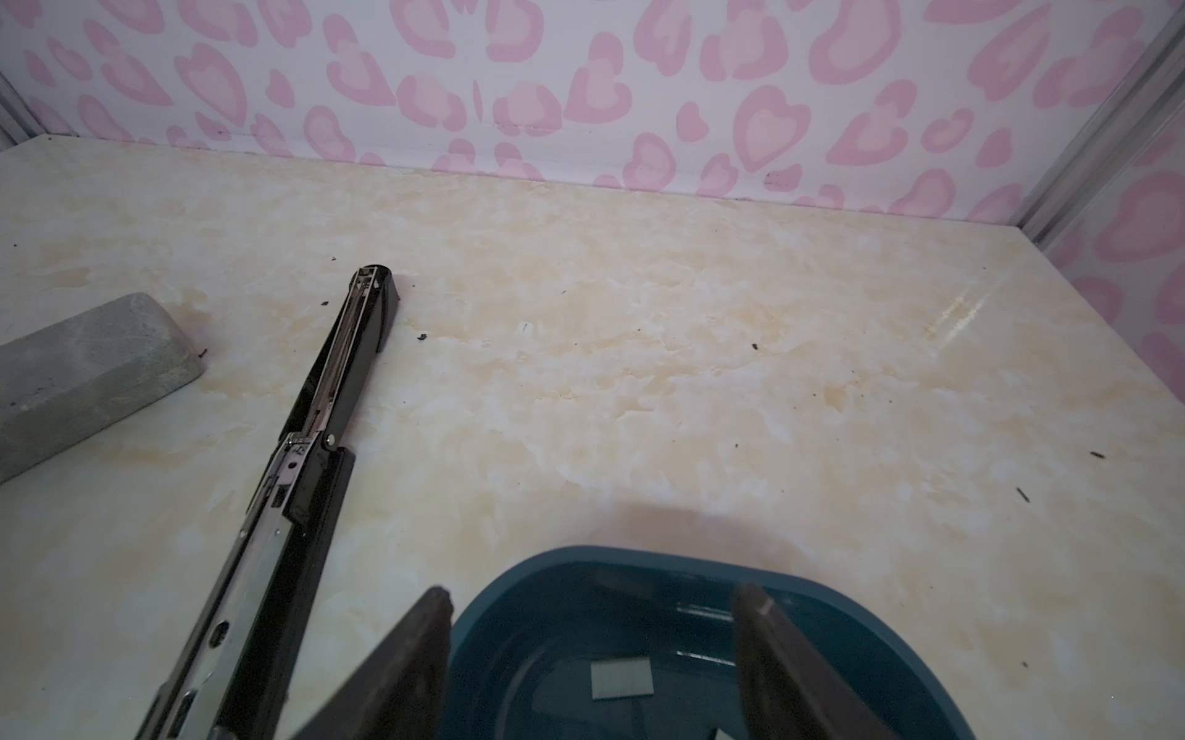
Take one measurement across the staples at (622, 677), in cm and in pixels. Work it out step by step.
Real size ≈ 2.6 cm
Opposite edges: (591, 681), (652, 675)
Apparent size = √((652 − 591)² + (681 − 675)²) = 61 px
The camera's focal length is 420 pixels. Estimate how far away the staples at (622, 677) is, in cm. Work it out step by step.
Depth = focal length × real size / apparent size = 420 × 2.6 / 61 = 17.9 cm
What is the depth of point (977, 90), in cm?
38.0
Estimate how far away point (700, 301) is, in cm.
33.9
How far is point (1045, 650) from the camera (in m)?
0.192
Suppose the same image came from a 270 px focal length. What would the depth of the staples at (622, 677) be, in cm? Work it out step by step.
Depth = focal length × real size / apparent size = 270 × 2.6 / 61 = 11.5 cm
